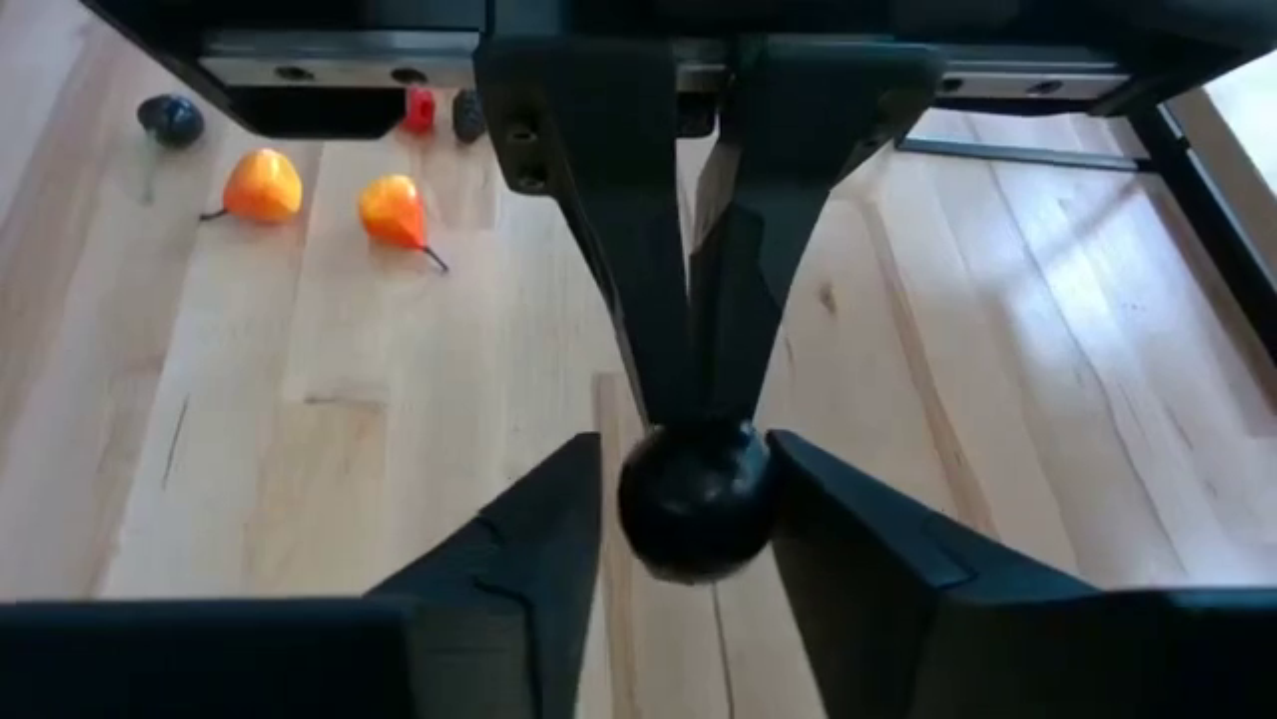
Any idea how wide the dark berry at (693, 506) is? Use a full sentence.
For the dark berry at (693, 506), the width is 24mm.
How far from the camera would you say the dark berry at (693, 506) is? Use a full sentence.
From the viewpoint of this photo, the dark berry at (693, 506) is 93mm away.
